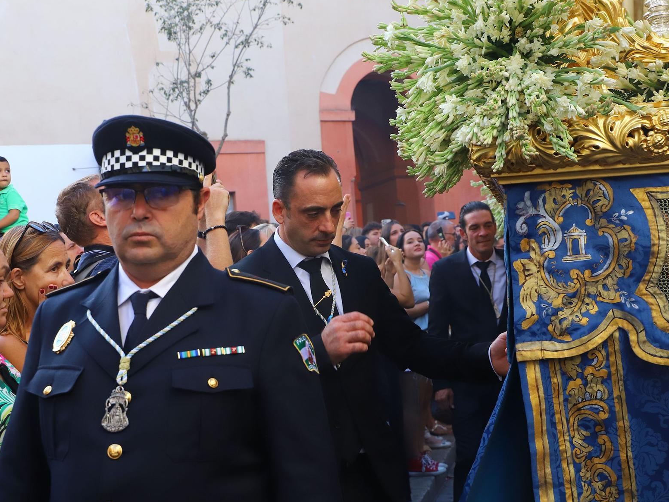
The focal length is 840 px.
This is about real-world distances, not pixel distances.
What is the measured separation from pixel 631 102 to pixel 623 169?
0.23m

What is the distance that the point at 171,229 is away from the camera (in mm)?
2148

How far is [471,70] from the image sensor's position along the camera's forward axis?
2713 mm

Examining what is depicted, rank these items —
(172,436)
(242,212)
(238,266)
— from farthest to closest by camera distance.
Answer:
1. (242,212)
2. (238,266)
3. (172,436)

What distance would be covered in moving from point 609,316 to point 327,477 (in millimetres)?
1224

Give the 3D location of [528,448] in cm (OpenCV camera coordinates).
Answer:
(71, 72, 308)

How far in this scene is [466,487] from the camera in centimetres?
293

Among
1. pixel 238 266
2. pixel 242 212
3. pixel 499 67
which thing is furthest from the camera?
pixel 242 212

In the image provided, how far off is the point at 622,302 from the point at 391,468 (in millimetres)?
1121

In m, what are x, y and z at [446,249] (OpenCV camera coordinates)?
(1.19, -0.02, 9.05)

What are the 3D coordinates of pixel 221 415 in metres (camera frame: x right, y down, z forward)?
(-0.27, 0.39, 2.01)

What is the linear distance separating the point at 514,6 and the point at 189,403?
158 cm

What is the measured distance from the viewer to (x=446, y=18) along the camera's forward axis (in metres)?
2.79

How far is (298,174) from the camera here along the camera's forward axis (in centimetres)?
347

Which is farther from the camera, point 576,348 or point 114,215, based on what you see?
point 576,348

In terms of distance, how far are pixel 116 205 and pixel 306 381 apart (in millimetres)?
672

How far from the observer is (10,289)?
9.93 feet

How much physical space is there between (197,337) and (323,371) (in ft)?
3.07

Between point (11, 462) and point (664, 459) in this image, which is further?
point (664, 459)

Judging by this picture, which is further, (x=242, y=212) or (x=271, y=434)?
(x=242, y=212)

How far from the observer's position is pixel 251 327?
6.97ft

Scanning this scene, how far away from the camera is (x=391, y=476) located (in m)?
3.30

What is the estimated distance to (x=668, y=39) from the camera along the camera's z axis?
2.92 meters
